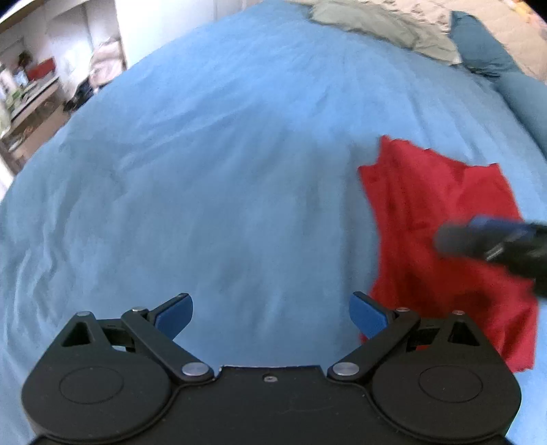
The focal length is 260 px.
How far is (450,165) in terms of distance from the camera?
272 mm

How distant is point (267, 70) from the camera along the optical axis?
377 mm

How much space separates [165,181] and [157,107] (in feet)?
0.51

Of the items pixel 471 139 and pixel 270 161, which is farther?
pixel 471 139

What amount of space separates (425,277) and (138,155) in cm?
31.4

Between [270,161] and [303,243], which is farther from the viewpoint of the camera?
[270,161]

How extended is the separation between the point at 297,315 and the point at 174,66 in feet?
1.53

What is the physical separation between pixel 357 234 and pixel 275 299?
9.5cm

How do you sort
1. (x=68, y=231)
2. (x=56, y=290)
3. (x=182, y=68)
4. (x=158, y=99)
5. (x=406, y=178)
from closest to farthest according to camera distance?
1. (x=56, y=290)
2. (x=68, y=231)
3. (x=406, y=178)
4. (x=158, y=99)
5. (x=182, y=68)

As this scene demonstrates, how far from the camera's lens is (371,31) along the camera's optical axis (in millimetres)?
659

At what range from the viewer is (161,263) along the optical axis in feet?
0.62

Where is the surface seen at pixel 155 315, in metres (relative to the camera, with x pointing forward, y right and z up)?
(0.098, -0.049, -0.033)

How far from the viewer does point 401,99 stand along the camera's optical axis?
379 millimetres

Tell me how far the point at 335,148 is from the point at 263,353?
9.10 inches

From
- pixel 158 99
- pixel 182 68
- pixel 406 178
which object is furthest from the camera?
pixel 182 68

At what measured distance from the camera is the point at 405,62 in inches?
20.79

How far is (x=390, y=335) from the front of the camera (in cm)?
7.6

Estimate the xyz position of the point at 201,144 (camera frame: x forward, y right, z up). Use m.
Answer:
(0.261, -0.077, 0.104)

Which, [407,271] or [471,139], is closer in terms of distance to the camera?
[407,271]

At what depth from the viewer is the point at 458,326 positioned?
77mm

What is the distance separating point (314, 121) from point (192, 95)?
7.15 inches

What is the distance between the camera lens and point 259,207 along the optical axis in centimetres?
22.3

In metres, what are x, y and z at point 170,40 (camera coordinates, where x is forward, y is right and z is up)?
(0.646, -0.356, 0.702)
